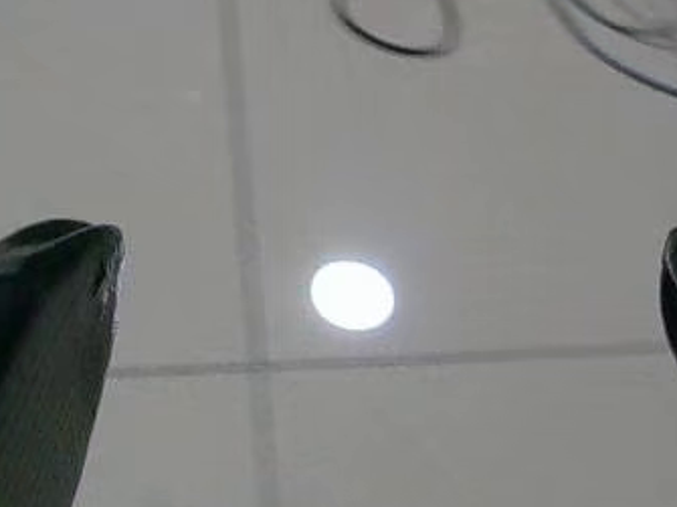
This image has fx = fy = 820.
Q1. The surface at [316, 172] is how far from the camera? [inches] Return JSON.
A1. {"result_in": 30.9}

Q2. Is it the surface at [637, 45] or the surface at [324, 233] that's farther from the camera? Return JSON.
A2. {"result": "surface at [637, 45]"}

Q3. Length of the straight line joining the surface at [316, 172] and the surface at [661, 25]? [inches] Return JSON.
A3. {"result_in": 19.9}

